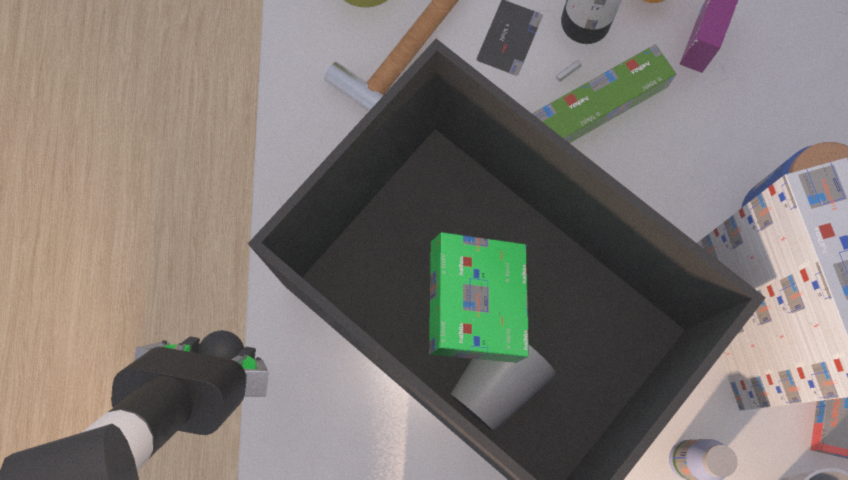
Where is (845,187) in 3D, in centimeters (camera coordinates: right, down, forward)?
(34.1, -4.2, 74.5)

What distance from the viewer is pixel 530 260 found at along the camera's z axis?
1038 millimetres

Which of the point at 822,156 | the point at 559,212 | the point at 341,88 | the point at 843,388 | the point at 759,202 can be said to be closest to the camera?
the point at 843,388

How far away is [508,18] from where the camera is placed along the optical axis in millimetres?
1106

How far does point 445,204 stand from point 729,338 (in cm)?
37.1

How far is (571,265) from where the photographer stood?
1036mm

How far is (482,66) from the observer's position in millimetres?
1093

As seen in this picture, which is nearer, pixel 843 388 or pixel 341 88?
pixel 843 388

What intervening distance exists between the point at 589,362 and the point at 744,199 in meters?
0.259

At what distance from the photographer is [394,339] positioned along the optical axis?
1.018 metres

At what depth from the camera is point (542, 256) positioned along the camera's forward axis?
40.89 inches

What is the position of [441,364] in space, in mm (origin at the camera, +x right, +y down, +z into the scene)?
(19, 137, 1012)

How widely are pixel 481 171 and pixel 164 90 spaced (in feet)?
2.939

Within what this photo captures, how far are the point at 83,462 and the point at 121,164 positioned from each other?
4.070 feet

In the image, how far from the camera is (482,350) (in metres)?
0.889

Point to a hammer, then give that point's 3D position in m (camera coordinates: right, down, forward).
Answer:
(392, 61), at (-0.037, -0.207, 1.068)

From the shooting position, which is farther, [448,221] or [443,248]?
[448,221]

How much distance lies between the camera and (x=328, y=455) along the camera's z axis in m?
0.994
